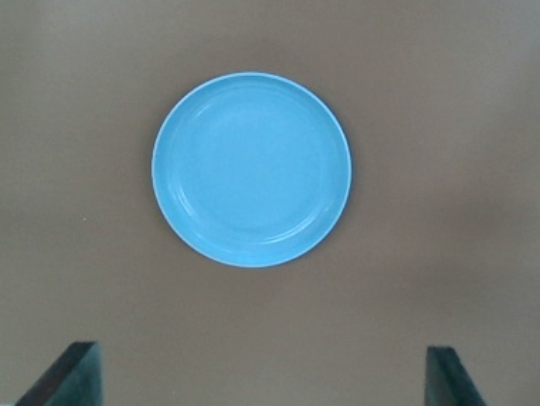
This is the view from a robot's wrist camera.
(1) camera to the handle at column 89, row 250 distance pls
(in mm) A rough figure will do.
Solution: not in view
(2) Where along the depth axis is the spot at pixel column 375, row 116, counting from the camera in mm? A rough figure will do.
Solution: 558
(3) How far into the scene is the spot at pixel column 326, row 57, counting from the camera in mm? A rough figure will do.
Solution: 545
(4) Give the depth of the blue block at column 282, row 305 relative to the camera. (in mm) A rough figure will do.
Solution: no blue block in view
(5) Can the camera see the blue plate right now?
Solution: yes
